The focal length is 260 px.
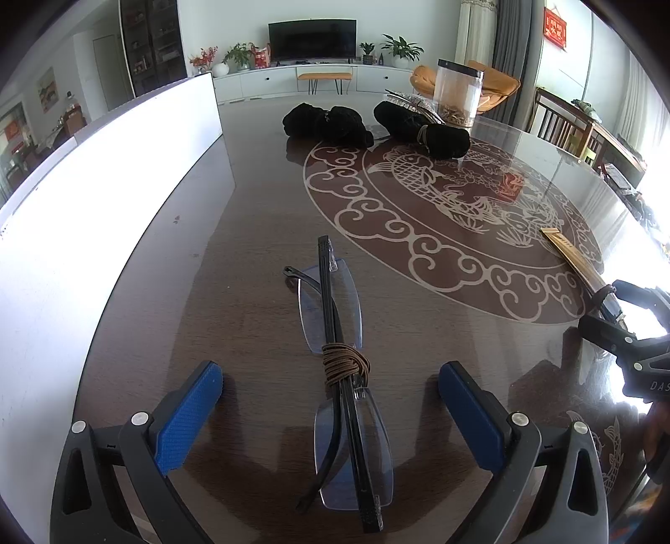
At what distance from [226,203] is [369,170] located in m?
0.134

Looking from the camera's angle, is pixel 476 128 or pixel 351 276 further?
pixel 476 128

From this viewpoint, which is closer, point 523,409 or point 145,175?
point 523,409

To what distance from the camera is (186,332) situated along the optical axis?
5.11 inches

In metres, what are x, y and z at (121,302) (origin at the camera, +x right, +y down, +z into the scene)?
(-0.148, 0.009, 0.140)

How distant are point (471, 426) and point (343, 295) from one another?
9.4cm

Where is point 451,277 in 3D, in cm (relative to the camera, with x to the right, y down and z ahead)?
(7.7, -0.9, 15.1)

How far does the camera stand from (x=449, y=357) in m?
0.121

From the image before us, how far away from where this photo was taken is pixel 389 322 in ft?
0.438

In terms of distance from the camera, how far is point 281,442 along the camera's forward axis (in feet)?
0.325

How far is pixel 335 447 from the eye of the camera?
0.096 metres

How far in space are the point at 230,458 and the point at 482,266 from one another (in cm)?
18.8

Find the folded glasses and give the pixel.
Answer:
(342,376)

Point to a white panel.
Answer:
(104, 188)

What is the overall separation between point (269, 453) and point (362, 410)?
4.7 cm

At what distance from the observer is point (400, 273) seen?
0.152 m

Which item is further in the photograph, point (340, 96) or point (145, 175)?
point (340, 96)

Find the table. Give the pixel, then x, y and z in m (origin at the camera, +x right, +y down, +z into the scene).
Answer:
(209, 293), at (-0.073, 0.002, 0.145)

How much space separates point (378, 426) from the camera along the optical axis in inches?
4.06

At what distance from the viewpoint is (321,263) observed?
0.489ft
